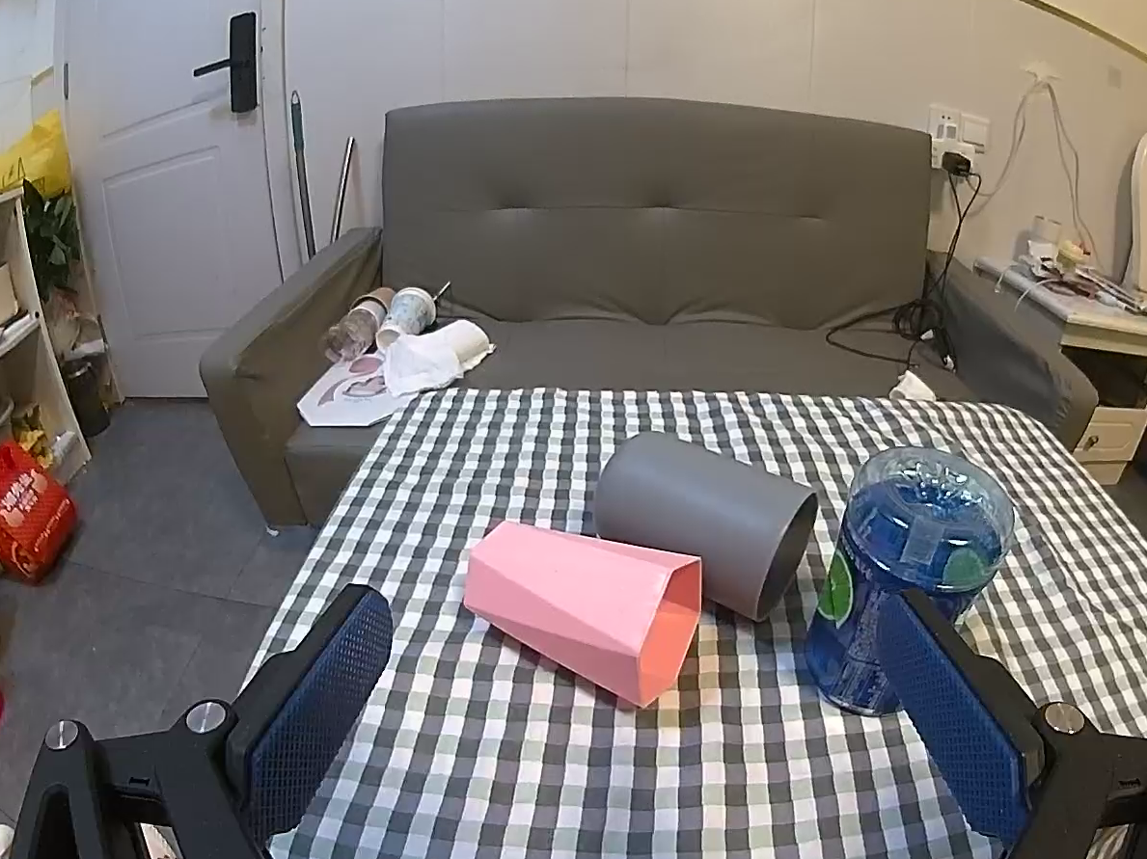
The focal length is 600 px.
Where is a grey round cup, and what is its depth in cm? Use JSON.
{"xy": [663, 492], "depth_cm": 28.7}
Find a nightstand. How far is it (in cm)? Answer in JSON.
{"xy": [1129, 339], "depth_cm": 96.7}
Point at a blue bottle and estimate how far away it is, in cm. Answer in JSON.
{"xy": [925, 522], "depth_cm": 20.1}
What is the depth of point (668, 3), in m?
1.013
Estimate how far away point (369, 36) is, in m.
1.017
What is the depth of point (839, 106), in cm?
112.0
